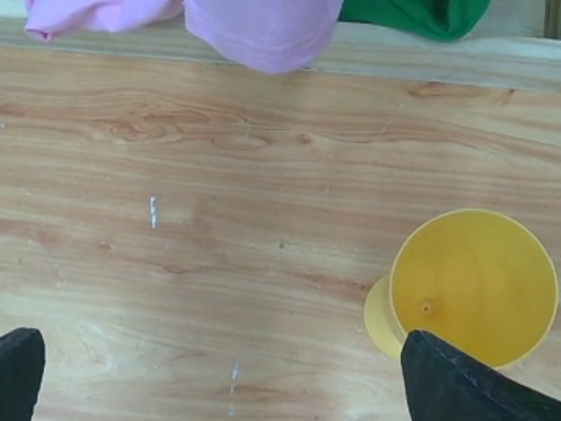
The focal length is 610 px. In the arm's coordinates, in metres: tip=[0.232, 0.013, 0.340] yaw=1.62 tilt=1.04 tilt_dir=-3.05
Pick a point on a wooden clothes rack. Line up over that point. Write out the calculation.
Wooden clothes rack: at (528, 43)
Going straight down, the gripper lands at: (269, 364)
Offset right in the image ~ 0.192 m
Offset up in the image ~ 0.229 m
Image right, in the arm's axes = (cos(yaw), sin(yaw)) = (cos(1.62), sin(1.62)) = (-0.049, 0.999)
Image up, in the arm's axes = (-sin(yaw), cos(yaw)) = (-0.999, -0.049)
Move = offset right * image right + offset up * image up = 0.192 * (-0.049, 0.999) + 0.229 * (-0.999, -0.049) = (-0.238, 0.181) m
Goal = tip + move = (0.232, 0.013) + (-0.238, 0.181) = (-0.006, 0.194) m
Length of the move = sqrt((-0.238)**2 + 0.181**2) = 0.299 m
Lined up to begin with (within 0.02 m)? 0.299 >= 0.02, so no
